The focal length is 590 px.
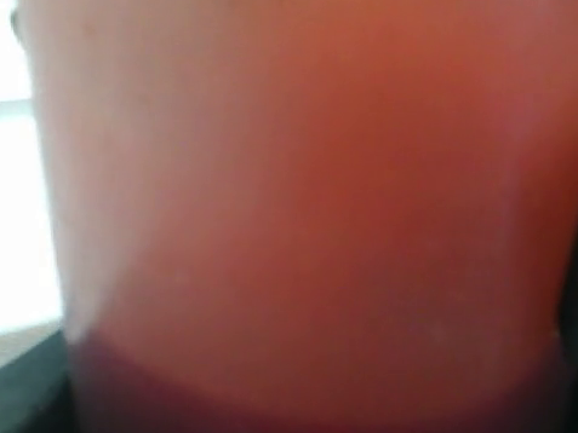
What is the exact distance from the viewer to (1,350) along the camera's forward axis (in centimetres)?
22.2

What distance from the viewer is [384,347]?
68 millimetres

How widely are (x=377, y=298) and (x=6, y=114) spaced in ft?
1.131

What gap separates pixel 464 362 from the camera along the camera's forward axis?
7.0cm

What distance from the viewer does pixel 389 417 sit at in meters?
0.072

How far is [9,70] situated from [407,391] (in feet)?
1.349

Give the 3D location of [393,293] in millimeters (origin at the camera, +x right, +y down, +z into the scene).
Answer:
(11, 8, 65)

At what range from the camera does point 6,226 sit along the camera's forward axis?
28.0 cm

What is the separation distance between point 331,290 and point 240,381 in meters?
0.016

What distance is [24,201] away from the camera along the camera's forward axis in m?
0.296

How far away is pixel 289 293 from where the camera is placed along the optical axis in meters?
0.065

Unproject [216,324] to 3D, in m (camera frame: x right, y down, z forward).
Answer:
(-0.008, 0.012, 0.069)

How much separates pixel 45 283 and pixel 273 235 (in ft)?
0.708

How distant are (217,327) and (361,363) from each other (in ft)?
0.055

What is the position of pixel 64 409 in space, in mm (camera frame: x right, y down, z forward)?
(-30, 26, 83)

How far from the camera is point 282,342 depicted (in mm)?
68

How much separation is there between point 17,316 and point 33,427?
0.593ft

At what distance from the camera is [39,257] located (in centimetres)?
26.5
